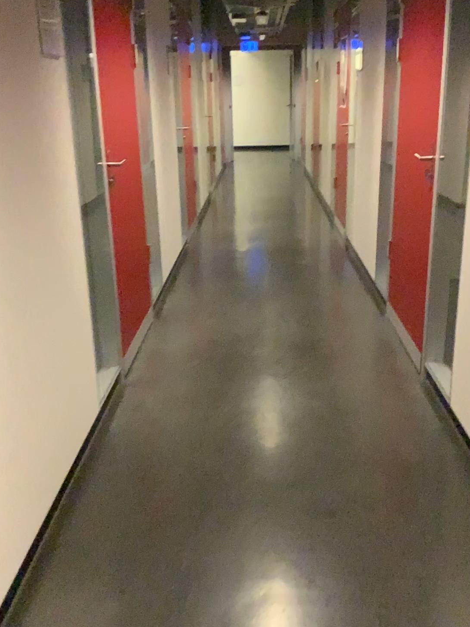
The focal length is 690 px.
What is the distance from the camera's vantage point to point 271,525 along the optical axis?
89.3 inches

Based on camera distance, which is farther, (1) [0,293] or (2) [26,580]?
(2) [26,580]

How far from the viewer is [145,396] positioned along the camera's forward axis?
10.7 feet

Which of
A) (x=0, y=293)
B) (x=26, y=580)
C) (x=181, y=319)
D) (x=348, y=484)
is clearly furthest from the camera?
(x=181, y=319)

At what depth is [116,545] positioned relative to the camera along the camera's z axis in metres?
2.20

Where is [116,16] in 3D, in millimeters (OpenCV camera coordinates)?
(-584, -1469, 3413)

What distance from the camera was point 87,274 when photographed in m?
2.89

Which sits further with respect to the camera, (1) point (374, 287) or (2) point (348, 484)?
(1) point (374, 287)

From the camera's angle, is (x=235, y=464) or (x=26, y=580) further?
(x=235, y=464)

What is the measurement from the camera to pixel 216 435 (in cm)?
287

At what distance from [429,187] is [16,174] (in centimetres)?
212

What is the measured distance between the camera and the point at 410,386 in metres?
3.25

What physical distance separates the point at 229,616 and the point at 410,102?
8.72 ft

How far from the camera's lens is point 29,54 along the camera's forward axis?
2126 millimetres

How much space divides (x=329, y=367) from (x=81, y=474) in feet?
4.75

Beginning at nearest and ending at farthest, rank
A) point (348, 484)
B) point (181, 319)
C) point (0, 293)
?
1. point (0, 293)
2. point (348, 484)
3. point (181, 319)

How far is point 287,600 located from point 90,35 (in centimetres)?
234

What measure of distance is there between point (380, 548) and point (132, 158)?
95.1 inches

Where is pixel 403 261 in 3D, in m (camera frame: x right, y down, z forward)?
(0.92, -0.28, 3.70)

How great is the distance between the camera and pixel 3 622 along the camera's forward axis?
1.86 metres

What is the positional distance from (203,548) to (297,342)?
188cm

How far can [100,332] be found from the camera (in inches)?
122

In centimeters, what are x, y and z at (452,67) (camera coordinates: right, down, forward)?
(90, -102, 283)
